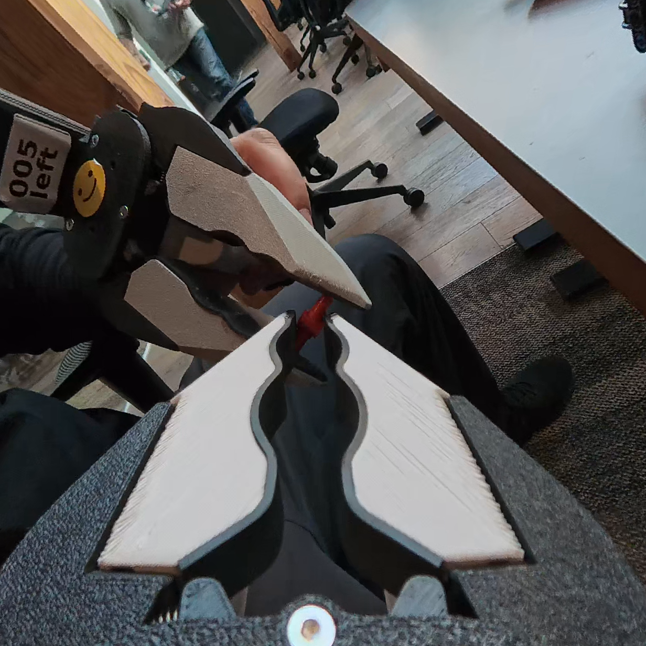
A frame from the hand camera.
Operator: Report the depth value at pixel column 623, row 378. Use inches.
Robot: Approx. 29.9 inches.
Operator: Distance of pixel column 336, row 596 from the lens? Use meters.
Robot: Approx. 0.233 meters.
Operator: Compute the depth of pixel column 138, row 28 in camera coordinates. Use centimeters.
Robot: Approx. 368.2 centimeters.
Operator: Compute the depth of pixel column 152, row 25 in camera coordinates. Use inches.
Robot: Approx. 142.8 inches.
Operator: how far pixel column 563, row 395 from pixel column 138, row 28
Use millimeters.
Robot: Approx. 4318 millimeters.
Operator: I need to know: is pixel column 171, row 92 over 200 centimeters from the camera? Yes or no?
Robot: Yes.
